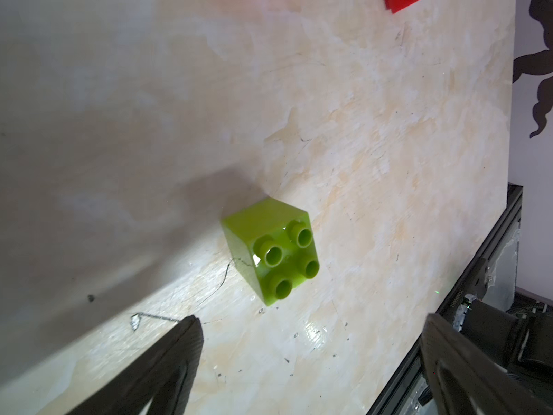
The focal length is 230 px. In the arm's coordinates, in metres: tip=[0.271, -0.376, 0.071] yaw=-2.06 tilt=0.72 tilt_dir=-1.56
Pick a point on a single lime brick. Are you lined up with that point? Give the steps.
Single lime brick: pixel (272, 248)
Spot straight below the gripper: (250, 276)
Offset right in the picture ≈ -0.007 m (measured in the arm's xy plane; from this camera angle, the point appears right of the landing spot)
Offset up in the picture ≈ 0.029 m
Picture right, in the arm's axes = (cos(yaw), sin(yaw)) = (cos(-2.06), sin(-2.06)) = (-0.470, -0.883)
Picture up, in the arm's axes = (-sin(yaw), cos(yaw)) = (0.883, -0.470)
Move = offset right * picture right + offset up * picture up = -0.007 * (-0.470, -0.883) + 0.029 * (0.883, -0.470) = (0.029, -0.007) m
Target = tip + move = (0.271, -0.376) + (0.029, -0.007) = (0.300, -0.383) m
Length of the move = sqrt(0.029^2 + (-0.007)^2) = 0.030 m
Lined up (within 0.02 m)? 0.030 >= 0.02, so no
